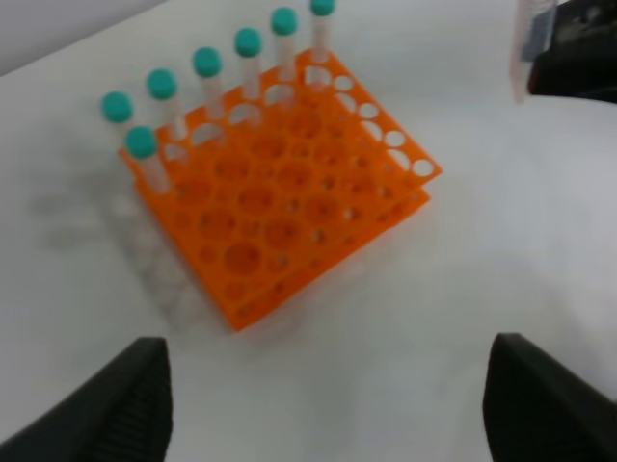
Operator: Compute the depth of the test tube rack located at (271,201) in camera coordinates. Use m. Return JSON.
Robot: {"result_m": 0.457}
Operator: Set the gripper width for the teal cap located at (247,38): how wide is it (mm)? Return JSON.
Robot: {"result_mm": 19}
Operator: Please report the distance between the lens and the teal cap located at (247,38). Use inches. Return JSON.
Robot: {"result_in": 17.9}
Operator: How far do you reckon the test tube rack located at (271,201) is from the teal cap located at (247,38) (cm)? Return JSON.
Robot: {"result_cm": 12.7}
